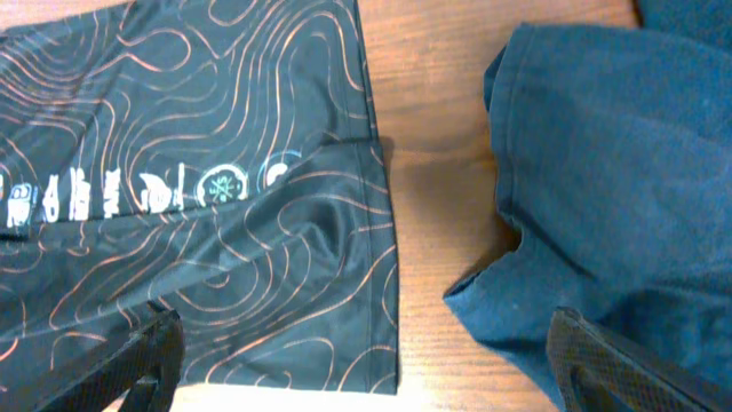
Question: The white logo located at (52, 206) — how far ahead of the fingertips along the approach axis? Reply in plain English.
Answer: Approximately 205 mm.

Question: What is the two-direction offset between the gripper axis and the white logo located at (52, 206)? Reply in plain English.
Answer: You'd move 261 mm left and 58 mm down.

